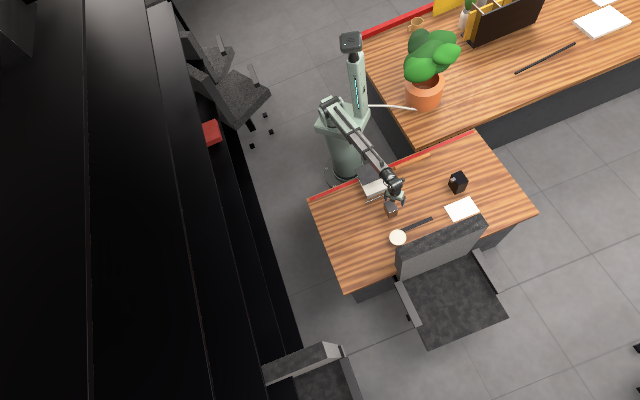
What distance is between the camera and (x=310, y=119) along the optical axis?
11.790 ft

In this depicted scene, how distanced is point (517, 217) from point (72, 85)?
7.392ft

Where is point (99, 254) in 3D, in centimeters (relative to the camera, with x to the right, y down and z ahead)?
(-83.2, 20.6, 124.2)

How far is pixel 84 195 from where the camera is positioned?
2.566 ft

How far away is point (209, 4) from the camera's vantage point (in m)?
4.86

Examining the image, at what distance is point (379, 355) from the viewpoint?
2501mm

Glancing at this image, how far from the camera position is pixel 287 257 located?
9.743ft

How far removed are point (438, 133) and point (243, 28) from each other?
3.40 meters

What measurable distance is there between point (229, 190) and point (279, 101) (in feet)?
5.92

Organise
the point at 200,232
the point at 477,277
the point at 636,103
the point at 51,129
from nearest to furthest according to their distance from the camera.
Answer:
the point at 51,129, the point at 200,232, the point at 477,277, the point at 636,103

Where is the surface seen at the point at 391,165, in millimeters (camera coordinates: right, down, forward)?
(507, -245, 2333)

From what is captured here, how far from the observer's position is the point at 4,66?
3.518ft

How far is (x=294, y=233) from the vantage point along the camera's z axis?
3.06 m

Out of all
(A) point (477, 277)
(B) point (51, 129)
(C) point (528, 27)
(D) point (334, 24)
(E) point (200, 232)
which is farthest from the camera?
(D) point (334, 24)

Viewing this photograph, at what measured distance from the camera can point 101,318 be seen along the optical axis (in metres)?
1.13

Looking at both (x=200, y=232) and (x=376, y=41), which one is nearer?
(x=200, y=232)

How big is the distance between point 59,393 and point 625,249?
3.38 m

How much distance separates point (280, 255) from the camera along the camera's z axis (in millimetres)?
2990

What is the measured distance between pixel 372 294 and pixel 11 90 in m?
2.32

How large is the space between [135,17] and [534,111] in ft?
9.65

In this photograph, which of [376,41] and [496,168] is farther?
[376,41]

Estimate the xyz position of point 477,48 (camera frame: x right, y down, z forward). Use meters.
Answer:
(1.243, -1.196, 2.599)

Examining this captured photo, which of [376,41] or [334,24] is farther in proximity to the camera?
[334,24]
